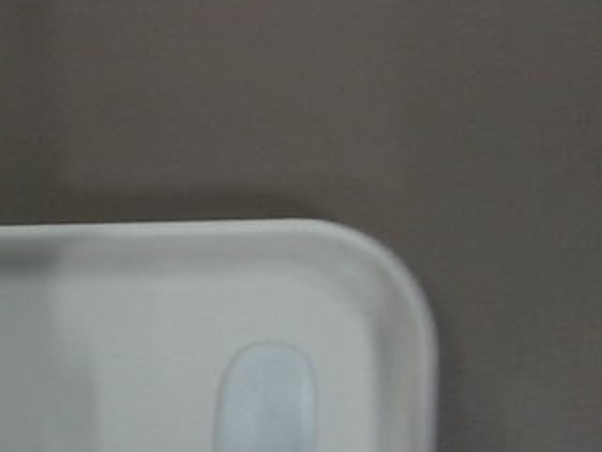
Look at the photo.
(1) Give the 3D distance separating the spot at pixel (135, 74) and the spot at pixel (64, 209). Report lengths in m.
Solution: The distance is about 0.037 meters.
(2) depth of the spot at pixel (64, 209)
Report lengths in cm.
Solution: The spot at pixel (64, 209) sits about 20.2 centimeters away.
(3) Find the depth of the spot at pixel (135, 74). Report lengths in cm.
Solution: Maybe 20.5 centimeters.
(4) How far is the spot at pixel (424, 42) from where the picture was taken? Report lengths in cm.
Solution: The spot at pixel (424, 42) sits about 22.1 centimeters away.
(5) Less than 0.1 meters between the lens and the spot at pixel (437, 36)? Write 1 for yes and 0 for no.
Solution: 0
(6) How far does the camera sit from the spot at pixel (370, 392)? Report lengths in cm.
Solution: Somewhere near 21.7 centimeters.
